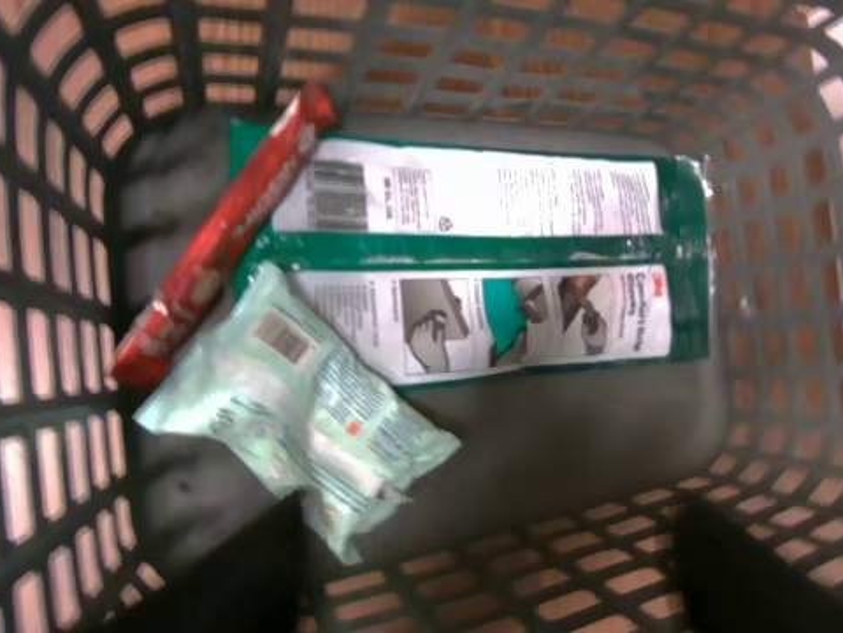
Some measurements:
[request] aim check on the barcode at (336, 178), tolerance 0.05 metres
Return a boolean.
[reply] false
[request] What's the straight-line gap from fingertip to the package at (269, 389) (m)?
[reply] 0.188 metres
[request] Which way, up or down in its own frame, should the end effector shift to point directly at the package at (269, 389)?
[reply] down
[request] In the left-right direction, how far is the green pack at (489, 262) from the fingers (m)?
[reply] right by 0.001 metres
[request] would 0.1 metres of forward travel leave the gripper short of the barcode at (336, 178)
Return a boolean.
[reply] true
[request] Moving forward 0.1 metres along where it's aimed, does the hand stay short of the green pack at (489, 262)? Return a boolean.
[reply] true
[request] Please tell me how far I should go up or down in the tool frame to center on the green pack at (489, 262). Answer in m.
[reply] down by 0.043 metres
